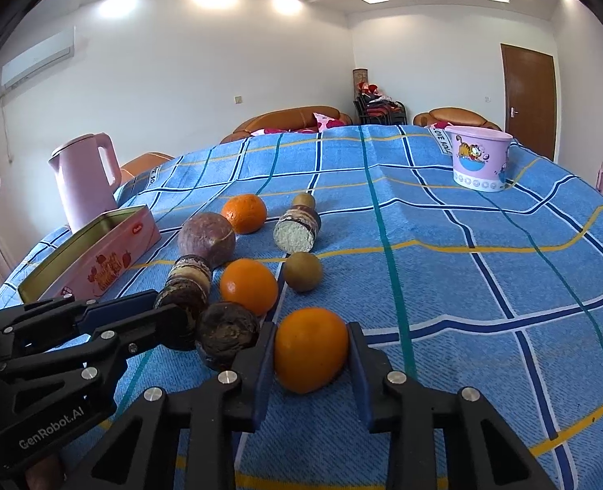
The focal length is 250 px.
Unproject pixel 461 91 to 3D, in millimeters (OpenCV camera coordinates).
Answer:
(2353, -2384, 2703)

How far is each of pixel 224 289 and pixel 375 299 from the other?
0.091 m

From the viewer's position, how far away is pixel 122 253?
0.746ft

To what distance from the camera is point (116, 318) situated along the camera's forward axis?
4.33 inches

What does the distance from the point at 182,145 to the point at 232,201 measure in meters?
2.454

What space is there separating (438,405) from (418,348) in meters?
0.051

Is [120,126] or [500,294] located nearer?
[500,294]

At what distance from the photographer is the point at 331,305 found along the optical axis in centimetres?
14.7

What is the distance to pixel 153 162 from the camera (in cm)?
115.8

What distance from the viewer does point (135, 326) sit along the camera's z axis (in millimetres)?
97

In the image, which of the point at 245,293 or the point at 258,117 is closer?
the point at 245,293

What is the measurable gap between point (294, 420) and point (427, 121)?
3.842 metres

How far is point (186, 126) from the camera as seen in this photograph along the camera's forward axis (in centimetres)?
215.9

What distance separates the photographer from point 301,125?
9.172 ft

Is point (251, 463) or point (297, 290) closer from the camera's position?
point (251, 463)

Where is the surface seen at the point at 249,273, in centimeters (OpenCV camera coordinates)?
(-3.0, 1.6, 14.3)

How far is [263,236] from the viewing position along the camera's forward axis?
24.1 cm

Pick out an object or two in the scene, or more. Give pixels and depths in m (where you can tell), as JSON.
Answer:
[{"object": "dark round fruit", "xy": [226, 334], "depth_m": 0.113}, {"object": "pink cartoon tub", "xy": [481, 160], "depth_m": 0.255}, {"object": "pink kettle", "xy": [87, 180]}, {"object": "orange", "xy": [311, 349], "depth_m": 0.094}, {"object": "table", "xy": [491, 269], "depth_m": 0.149}, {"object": "purple round fruit", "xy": [207, 240], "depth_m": 0.182}]
